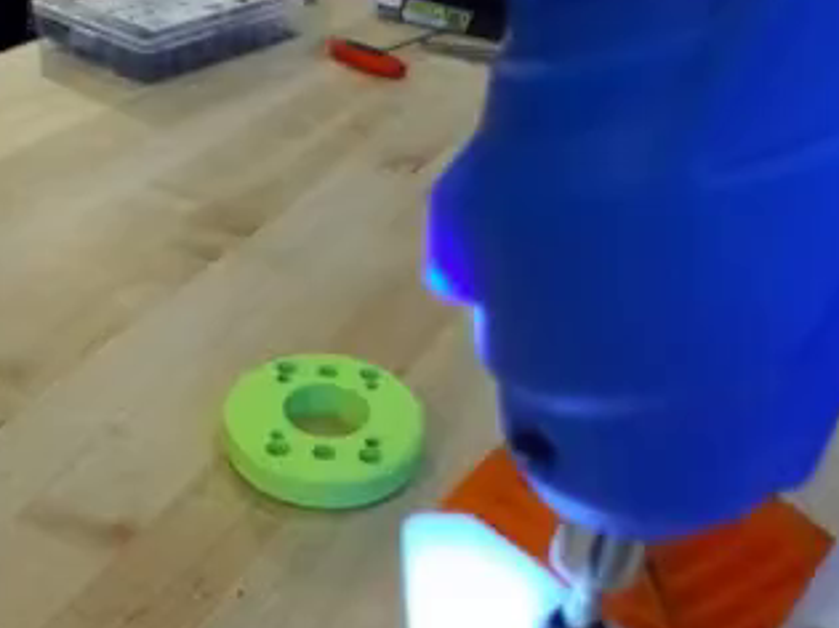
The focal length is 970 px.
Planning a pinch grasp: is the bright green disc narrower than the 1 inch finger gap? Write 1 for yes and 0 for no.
0

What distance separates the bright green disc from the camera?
about 17.3 inches

